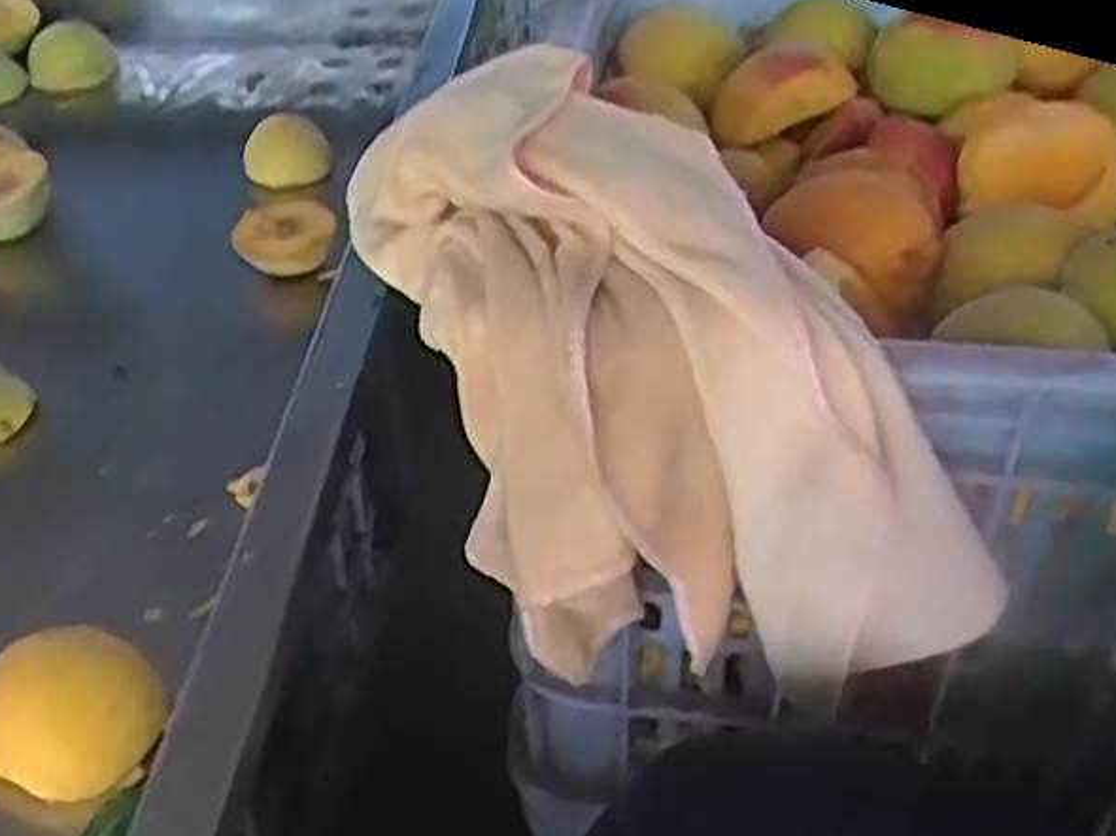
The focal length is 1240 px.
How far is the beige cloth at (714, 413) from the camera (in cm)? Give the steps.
Opposite edges: (495, 56), (836, 698)
True size ≈ 25.3 cm
Apparent size = √((836 − 495)² + (698 − 56)²) = 727 px
Depth = focal length × true size / apparent size = 1240 × 25.3 / 727 = 43.2 cm
